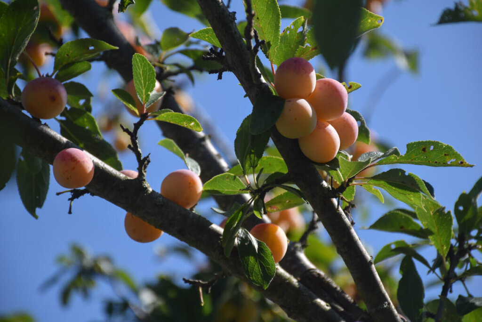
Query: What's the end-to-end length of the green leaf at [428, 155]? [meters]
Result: 0.059 m
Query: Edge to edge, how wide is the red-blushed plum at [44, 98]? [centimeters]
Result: 2.9 cm
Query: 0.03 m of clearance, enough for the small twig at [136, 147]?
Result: Yes
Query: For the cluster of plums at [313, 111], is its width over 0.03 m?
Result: Yes
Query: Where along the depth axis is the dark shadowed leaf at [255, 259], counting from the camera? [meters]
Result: 0.378 m
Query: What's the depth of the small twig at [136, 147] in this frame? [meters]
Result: 0.412 m
